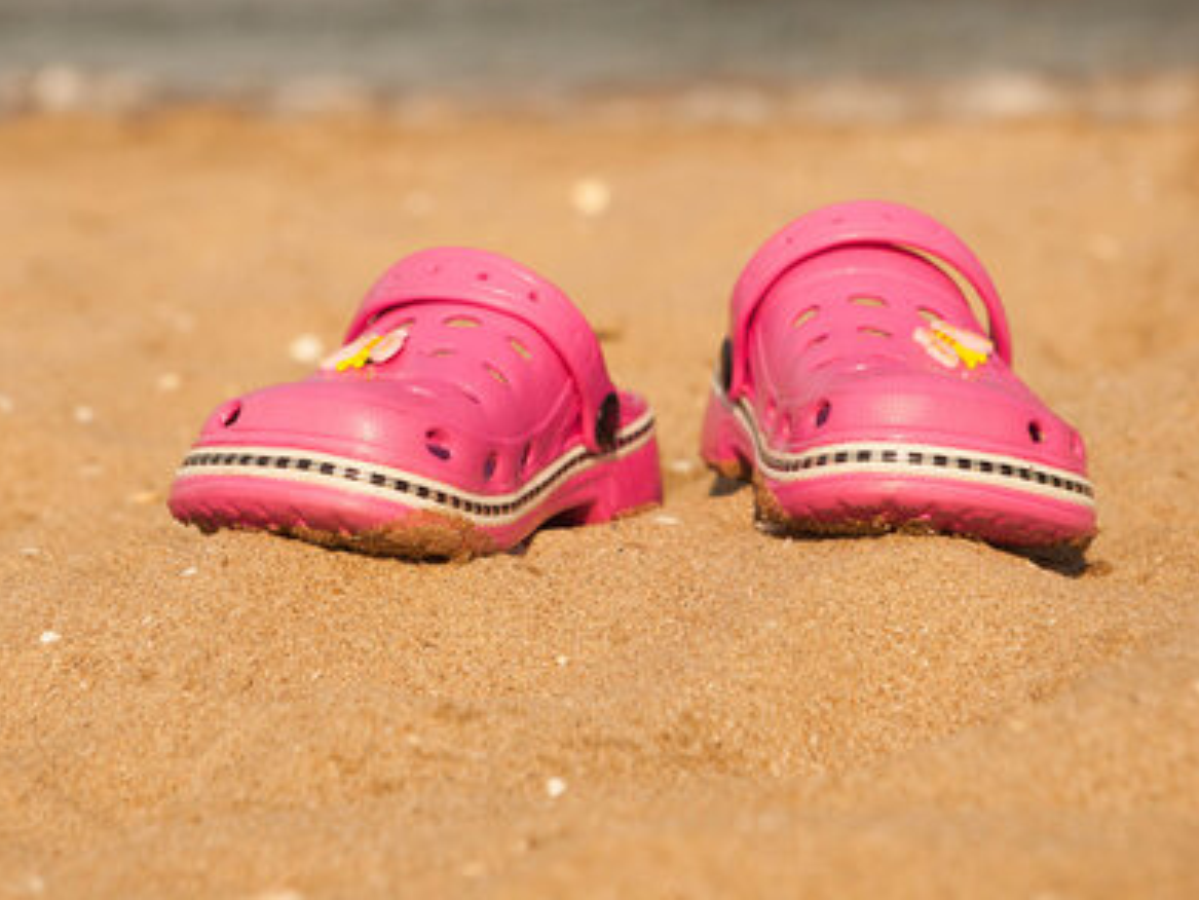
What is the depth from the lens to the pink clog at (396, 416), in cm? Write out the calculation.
Opposite edges: (168, 486), (662, 486)
True size across the view ~ 12.8 cm
Size in the image = 662 - 168 = 494 px
Focal length ~ 4220 px
Depth = focal length * true size / size in the image = 4220 * 12.8 / 494 = 109.3 cm
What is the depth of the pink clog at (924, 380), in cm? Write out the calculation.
Opposite edges: (701, 442), (1084, 442)
True size across the view ~ 9.9 cm
Size in the image = 1084 - 701 = 383 px
Depth = focal length * true size / size in the image = 4220 * 9.9 / 383 = 109.1 cm
